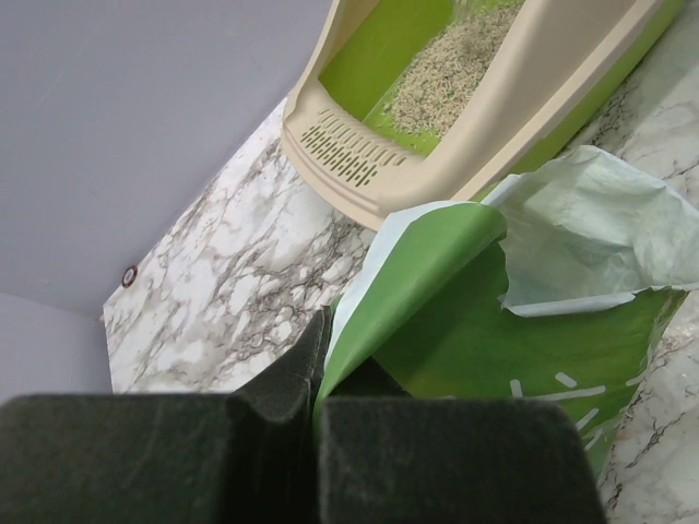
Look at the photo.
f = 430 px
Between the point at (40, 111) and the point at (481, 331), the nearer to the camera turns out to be the point at (481, 331).
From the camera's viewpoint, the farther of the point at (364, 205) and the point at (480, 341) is the point at (364, 205).
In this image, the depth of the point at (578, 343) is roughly fourteen centimetres.
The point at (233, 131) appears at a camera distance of sixty-eight centimetres.
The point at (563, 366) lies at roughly fourteen centimetres from the camera.
